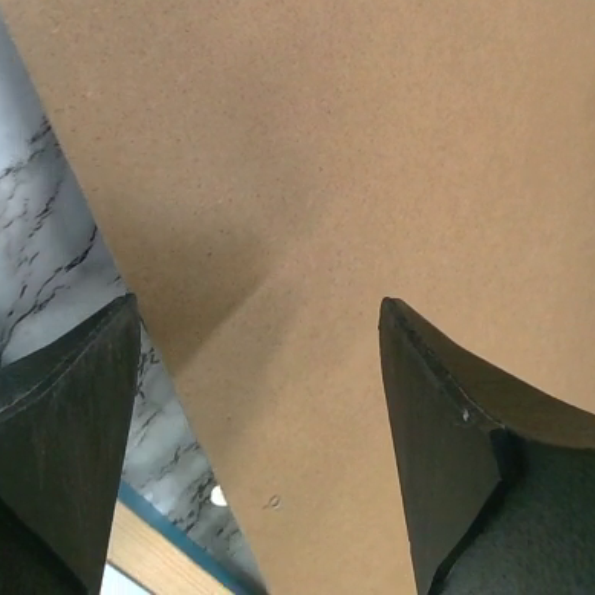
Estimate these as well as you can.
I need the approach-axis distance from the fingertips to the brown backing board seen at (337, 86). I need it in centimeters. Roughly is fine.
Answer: Approx. 7 centimeters.
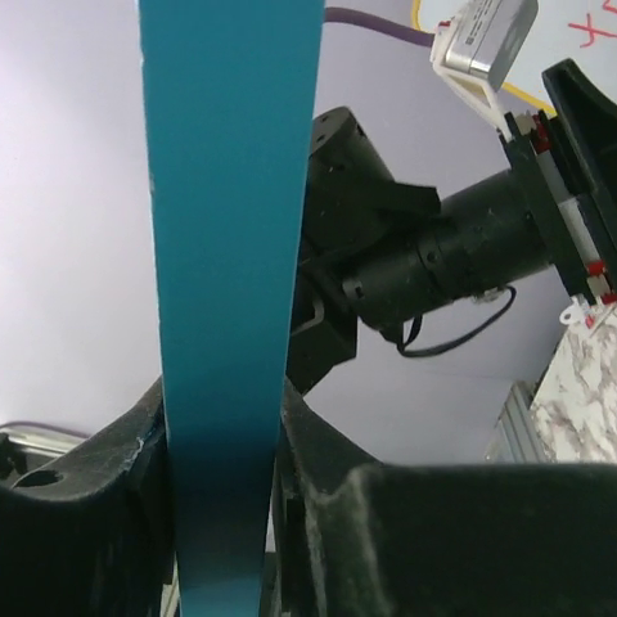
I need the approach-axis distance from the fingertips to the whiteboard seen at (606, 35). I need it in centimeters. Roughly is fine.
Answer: Approx. 32 centimeters.
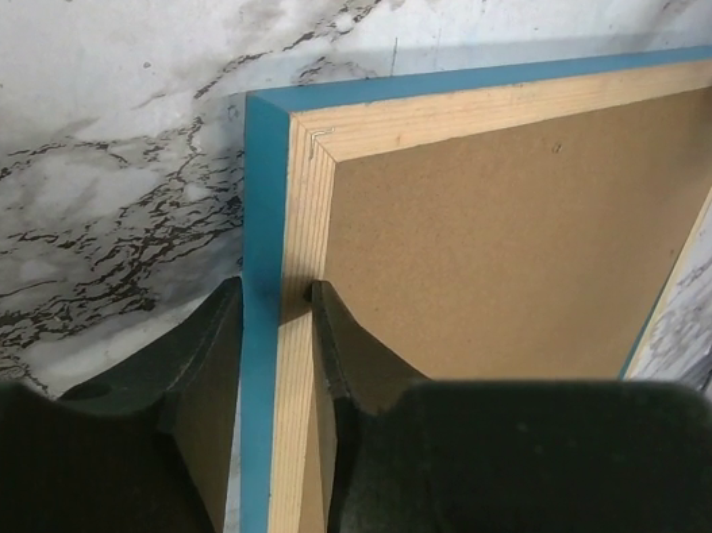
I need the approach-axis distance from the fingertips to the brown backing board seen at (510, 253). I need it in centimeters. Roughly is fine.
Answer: Approx. 5 centimeters.
